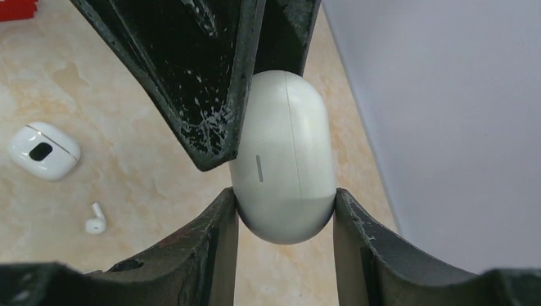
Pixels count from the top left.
Query: What's the z-distance of the point at (191,56) from the camera (inches)? Digits only.
Result: 3.7
Query: Check if the point at (295,119) is closer to camera than the point at (520,144).
Result: yes
Query: Along the viewing direction, how far away is the point at (164,177) (inches)? Digits only.
Result: 16.3
Query: Given the point at (269,225) and the point at (534,234), return the one closer to the camera.
Result: point at (269,225)
Query: From the camera, how far is the point at (452,99) (inches)? Digits only.
Result: 21.5
Query: Estimate the distance that separates the point at (269,225) and the point at (520,144). Measure in inches. Digits only.
Result: 19.8
